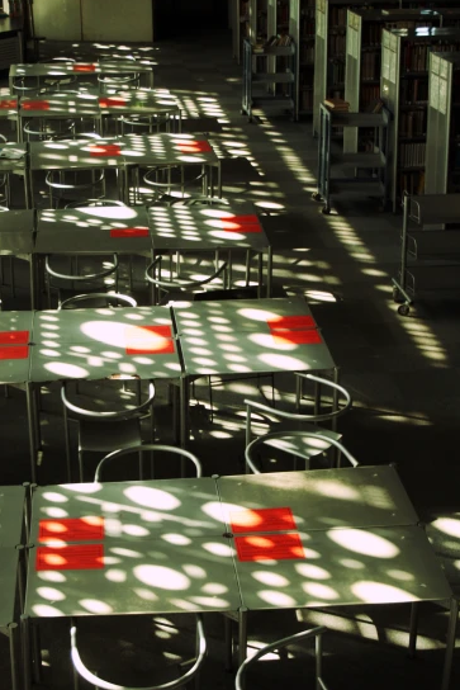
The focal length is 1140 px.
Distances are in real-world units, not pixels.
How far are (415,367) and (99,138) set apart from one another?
4552 millimetres

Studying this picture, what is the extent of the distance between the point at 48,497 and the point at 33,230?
12.9 ft

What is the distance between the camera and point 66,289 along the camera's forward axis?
9326mm

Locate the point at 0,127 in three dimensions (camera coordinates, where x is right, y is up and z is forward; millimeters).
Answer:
(-3231, 3062, 15970)

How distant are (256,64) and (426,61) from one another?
7628mm

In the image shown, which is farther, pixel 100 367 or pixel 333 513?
pixel 100 367

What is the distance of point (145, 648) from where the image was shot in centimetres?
532

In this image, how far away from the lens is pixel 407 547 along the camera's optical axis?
15.6ft

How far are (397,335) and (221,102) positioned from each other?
9.00 meters

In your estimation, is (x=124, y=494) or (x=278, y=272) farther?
(x=278, y=272)

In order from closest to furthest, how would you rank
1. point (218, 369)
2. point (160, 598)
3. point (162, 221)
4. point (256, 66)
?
point (160, 598)
point (218, 369)
point (162, 221)
point (256, 66)

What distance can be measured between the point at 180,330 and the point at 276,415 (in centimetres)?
87

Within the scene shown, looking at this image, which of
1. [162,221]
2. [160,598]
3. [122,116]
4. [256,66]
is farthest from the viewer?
[256,66]

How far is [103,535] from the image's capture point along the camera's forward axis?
4801 millimetres

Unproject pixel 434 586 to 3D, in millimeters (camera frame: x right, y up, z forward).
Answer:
(808, -956, 4534)

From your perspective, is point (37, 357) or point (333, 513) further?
point (37, 357)

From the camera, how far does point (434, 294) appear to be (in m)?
9.56

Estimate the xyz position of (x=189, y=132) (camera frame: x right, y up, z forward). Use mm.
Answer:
(-521, 2722, 14608)

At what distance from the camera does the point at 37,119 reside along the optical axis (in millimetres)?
13954

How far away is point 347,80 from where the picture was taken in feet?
42.9

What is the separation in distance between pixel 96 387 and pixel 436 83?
176 inches

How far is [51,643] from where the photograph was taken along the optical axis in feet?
17.3

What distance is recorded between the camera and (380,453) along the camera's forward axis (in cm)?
702
